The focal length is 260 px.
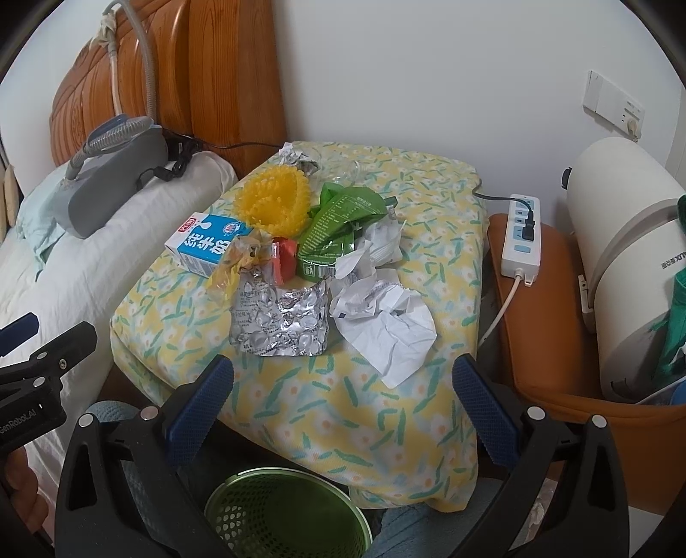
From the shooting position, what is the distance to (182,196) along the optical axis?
14.26 inches

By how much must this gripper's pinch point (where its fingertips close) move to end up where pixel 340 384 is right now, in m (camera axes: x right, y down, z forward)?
(-0.003, 0.045, 0.073)

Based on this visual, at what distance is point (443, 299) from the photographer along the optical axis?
0.25 meters

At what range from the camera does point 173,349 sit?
0.22 m

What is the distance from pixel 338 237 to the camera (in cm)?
25.6

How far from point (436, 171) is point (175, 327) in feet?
1.50

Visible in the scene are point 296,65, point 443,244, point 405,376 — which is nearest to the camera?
point 405,376

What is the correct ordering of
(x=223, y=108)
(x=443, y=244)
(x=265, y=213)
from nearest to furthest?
(x=265, y=213)
(x=443, y=244)
(x=223, y=108)

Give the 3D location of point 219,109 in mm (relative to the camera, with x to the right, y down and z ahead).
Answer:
(-234, -331, 386)

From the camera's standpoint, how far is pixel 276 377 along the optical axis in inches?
8.15

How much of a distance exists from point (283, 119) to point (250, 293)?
488 millimetres

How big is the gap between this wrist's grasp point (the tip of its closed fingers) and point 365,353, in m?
0.08

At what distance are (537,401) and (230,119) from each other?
0.64 metres

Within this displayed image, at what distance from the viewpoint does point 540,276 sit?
31.2 cm

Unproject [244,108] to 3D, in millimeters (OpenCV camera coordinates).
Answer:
(-183, -326, 391)

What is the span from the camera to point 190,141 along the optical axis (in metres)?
0.38

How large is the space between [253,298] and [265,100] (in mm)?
446

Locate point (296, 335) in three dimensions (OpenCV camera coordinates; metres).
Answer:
(-0.040, 0.046, 0.228)

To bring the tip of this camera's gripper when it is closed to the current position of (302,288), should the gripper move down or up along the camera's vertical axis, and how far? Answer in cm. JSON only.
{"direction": "up", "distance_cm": 3.1}

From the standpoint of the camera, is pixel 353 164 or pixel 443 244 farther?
pixel 353 164

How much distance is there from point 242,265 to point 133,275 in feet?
0.69

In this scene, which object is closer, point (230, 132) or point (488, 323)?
point (488, 323)

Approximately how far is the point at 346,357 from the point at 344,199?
0.15 metres

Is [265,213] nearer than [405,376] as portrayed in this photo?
No

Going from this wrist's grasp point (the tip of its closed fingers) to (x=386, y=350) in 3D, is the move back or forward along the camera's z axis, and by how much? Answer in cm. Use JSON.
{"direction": "forward", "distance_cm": 7.3}

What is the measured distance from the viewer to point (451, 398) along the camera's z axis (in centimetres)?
18.8

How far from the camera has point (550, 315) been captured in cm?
27.1
